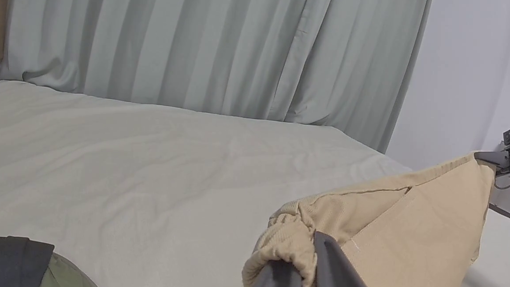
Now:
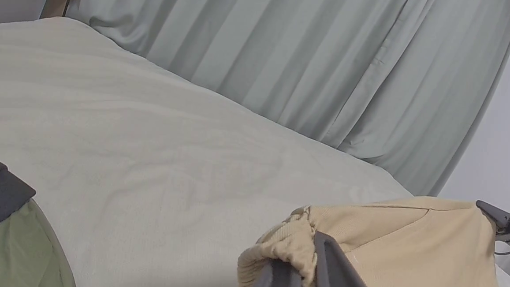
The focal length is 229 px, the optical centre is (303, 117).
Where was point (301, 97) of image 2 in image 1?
[237, 84]
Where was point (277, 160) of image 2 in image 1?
[223, 152]
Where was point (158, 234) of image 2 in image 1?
[141, 242]
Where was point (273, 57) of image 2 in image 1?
[200, 55]
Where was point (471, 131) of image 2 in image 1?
[409, 72]
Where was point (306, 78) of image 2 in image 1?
[237, 66]
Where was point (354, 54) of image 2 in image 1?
[277, 31]
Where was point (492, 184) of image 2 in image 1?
[438, 117]
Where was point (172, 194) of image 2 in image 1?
[142, 211]
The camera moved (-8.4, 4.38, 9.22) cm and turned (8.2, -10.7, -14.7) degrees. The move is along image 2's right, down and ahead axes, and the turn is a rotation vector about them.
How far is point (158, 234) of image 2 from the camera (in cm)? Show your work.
In image 1: (141, 242)
Lens distortion: too large to triangulate
Depth ≈ 20.3 cm
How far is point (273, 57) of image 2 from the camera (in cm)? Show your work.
In image 1: (200, 55)
Lens distortion: too large to triangulate
Depth ≈ 103.5 cm
